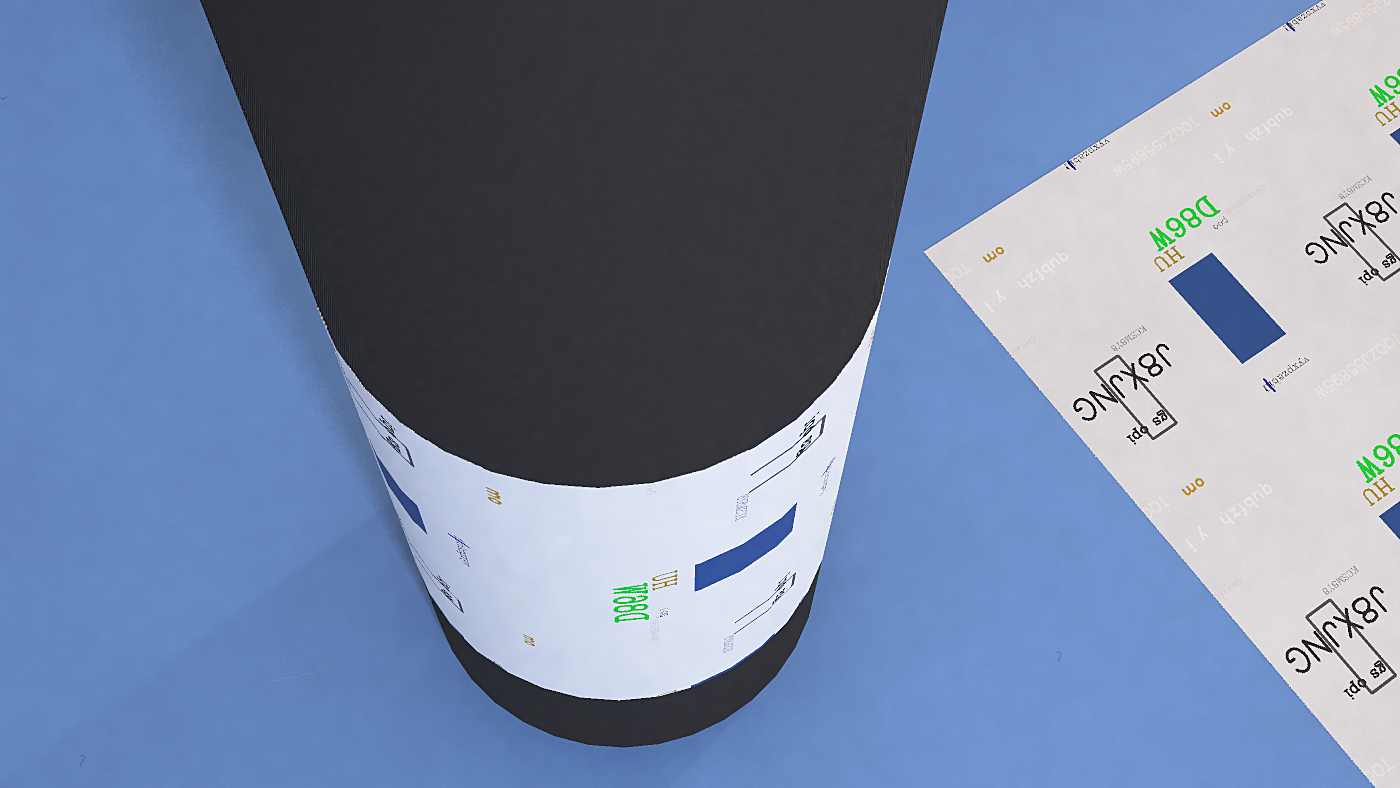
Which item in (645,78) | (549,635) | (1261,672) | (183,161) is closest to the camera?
(645,78)

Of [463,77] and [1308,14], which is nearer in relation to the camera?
[463,77]

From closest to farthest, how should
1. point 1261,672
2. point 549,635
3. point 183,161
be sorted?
1. point 549,635
2. point 1261,672
3. point 183,161

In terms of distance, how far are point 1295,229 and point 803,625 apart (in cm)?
16.2

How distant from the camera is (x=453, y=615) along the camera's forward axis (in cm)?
35.8

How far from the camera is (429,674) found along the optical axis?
408 millimetres

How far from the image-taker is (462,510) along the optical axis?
0.929ft

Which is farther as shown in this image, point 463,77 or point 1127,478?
point 1127,478

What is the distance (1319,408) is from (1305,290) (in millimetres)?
31

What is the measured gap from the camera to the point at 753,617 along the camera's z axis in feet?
1.13

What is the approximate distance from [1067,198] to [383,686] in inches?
8.02

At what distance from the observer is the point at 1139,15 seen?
1.584ft

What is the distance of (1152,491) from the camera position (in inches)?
16.83

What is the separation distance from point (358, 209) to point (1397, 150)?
0.34 metres

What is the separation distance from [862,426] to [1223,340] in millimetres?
91

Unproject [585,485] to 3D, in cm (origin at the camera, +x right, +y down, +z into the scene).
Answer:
(-1.6, 1.3, 26.0)

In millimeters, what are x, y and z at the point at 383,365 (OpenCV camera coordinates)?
(-42, -4, 246)

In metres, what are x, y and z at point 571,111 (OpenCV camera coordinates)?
(-0.013, -0.028, 0.182)

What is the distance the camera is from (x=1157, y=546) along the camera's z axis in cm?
42.2

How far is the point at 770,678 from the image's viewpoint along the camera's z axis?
40.5 cm

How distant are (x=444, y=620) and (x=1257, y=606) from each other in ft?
0.60

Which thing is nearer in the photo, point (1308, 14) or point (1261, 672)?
point (1261, 672)

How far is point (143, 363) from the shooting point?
0.44 metres
